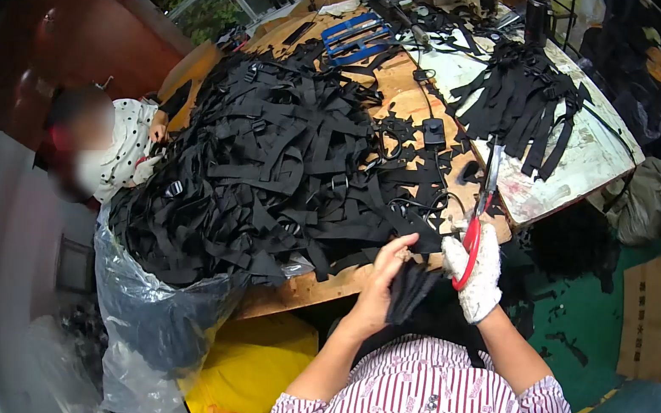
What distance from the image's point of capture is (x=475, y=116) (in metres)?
0.500

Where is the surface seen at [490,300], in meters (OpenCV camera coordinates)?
(0.212, 0.123, 0.285)

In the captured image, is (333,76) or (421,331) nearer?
(421,331)

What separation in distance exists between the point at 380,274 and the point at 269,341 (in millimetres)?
784

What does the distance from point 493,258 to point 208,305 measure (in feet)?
1.735

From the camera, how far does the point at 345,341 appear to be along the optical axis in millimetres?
333

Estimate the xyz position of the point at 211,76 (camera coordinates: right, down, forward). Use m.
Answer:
(-0.600, -0.660, 1.102)

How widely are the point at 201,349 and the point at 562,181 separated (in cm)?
89.0

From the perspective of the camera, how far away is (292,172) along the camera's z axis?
50.1 cm

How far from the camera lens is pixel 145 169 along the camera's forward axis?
85.9 centimetres

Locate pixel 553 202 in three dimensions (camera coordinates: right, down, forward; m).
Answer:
(0.438, -0.015, 0.376)

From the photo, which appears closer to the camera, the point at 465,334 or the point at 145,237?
the point at 465,334

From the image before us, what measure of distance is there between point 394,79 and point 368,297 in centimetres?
58.7

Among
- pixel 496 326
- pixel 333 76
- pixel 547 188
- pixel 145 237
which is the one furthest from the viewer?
pixel 333 76

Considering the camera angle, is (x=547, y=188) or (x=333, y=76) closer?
(x=547, y=188)

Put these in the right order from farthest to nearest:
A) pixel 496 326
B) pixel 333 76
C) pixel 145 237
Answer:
pixel 333 76 → pixel 145 237 → pixel 496 326

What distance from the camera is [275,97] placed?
0.576 meters

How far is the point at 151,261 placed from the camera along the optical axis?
447 millimetres

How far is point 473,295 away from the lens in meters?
0.291

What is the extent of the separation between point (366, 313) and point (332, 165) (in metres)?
0.325

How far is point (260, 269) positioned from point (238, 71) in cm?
55.2

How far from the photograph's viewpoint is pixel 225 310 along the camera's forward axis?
21.02 inches

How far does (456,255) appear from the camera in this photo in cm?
31.4
